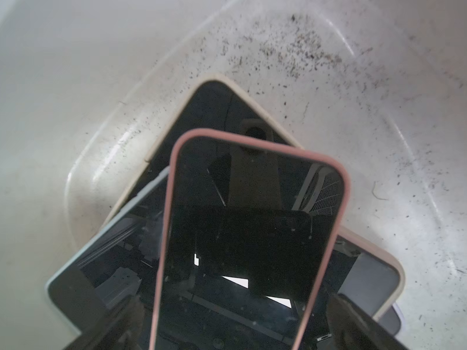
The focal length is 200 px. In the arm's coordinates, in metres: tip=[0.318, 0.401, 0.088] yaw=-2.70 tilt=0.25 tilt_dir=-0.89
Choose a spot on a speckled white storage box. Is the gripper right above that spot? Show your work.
Speckled white storage box: at (50, 91)
Spot straight below the gripper: (242, 229)
Offset right in the picture: about -0.148 m
Offset up in the picture: about 0.101 m
Picture right, in the arm's axes = (cos(yaw), sin(yaw)) = (cos(-2.70), sin(-2.70)) = (-0.904, -0.427)
Picture up, in the arm's axes = (-sin(yaw), cos(yaw)) = (0.427, -0.904)
Move = offset right * picture right + offset up * picture up = -0.148 * (-0.904, -0.427) + 0.101 * (0.427, -0.904) = (0.177, -0.028) m
New position = tip + move = (0.318, 0.401) + (0.177, -0.028) = (0.495, 0.373) m
Length of the move = sqrt(0.177^2 + (-0.028)^2) = 0.179 m
Lined up (within 0.02 m)? 0.179 >= 0.02, so no
